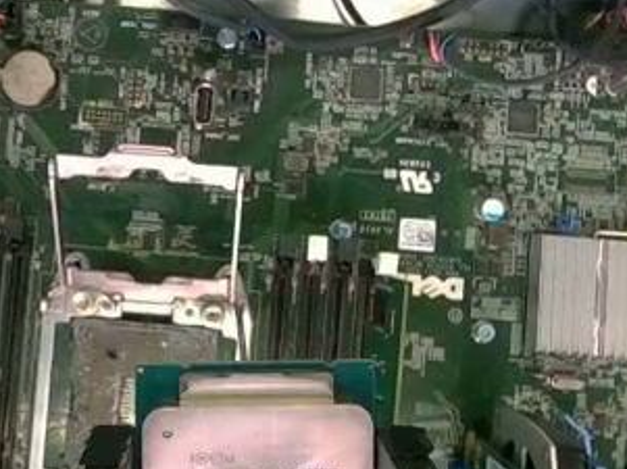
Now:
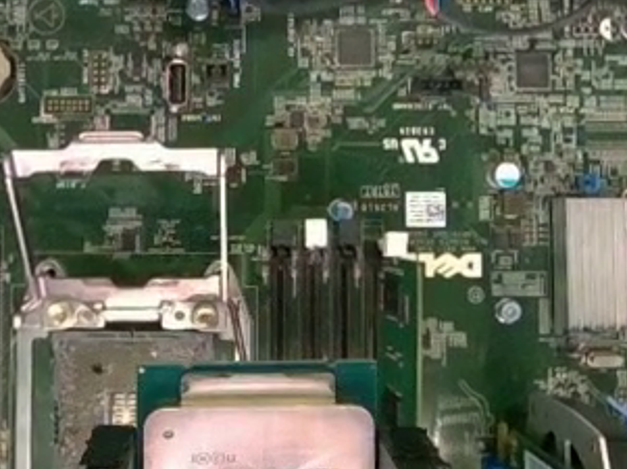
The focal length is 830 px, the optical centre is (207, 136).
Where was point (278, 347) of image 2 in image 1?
[275, 348]
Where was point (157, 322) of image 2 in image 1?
[169, 316]
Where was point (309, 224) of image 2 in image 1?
[312, 239]
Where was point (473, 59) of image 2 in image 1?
[471, 103]
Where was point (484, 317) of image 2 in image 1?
[461, 336]
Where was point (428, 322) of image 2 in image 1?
[410, 335]
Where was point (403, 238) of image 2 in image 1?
[394, 259]
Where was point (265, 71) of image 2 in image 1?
[283, 100]
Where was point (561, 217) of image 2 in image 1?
[537, 251]
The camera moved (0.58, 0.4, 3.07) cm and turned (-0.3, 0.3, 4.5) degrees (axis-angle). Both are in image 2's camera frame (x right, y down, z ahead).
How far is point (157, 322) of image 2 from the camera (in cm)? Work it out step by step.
Same point in image 1: (169, 316)
Lens distortion: small
Corrected for the turn = (169, 316) rotated by (0.3, -0.3, -4.5) degrees = (179, 314)
Disparity in x = 179 − 157 = 22 px
Pixels from centre = 179 − 207 = -28 px
Depth = (focal length × move right − pixels from centre × move ahead) / disparity = (830 × 0.58 − (-28) × 3.07) / 22 = (481.4 − (-85.96)) / 22 = 567.36 / 22 = 25.8 cm
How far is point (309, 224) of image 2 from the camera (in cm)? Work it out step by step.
Same point in image 1: (312, 239)
Lens distortion: small
Corrected for the turn = (312, 239) rotated by (0.3, -0.3, -4.5) degrees = (315, 226)
Disparity in x = 315 − 309 = 6 px, too small to triangulate
Depth by eye ≈ 26.3 cm
